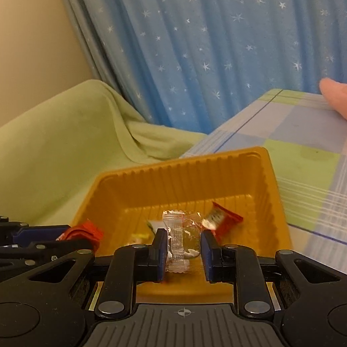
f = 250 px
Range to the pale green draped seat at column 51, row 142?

roughly 1043 mm

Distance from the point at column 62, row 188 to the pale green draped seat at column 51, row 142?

roughly 231 mm

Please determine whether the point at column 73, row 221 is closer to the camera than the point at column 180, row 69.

yes

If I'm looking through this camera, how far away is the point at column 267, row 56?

roughly 652 mm

